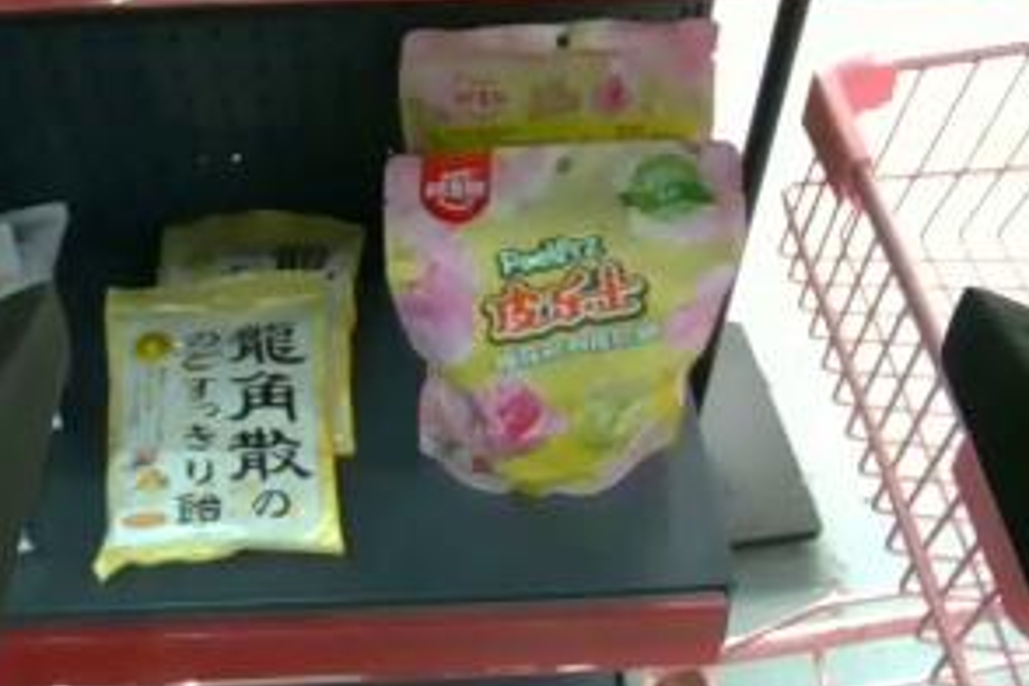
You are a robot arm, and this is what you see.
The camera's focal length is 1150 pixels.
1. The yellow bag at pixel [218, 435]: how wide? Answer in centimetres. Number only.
12.1
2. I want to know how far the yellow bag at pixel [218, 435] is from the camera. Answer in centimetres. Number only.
63.6
